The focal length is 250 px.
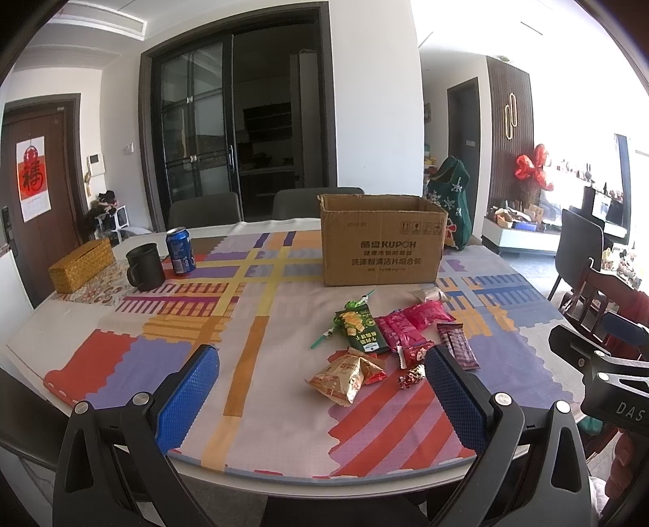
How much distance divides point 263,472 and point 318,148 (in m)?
1.814

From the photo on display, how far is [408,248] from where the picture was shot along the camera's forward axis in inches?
17.08

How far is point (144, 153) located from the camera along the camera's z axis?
4.768 ft

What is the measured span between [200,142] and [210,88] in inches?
17.45

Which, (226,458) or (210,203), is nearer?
(226,458)

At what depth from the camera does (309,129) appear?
61.59 inches

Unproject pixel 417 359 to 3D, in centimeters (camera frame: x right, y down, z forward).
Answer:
(12.2, 10.7, 28.9)

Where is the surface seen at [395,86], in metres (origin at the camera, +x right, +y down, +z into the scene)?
(0.481, -1.236, 1.232)

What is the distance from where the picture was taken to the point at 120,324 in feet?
1.227

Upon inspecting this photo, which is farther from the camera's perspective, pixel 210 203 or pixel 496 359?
pixel 210 203

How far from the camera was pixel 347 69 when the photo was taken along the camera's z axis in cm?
118.8

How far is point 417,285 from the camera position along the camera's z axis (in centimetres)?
46.6

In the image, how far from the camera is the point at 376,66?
1.166 meters

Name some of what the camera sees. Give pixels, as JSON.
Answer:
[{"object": "desk", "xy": [81, 324]}]

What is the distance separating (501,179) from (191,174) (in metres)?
3.049

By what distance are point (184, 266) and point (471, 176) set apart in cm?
336.8

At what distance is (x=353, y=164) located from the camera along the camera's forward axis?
150.9 cm

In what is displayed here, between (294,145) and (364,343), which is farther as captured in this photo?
(294,145)
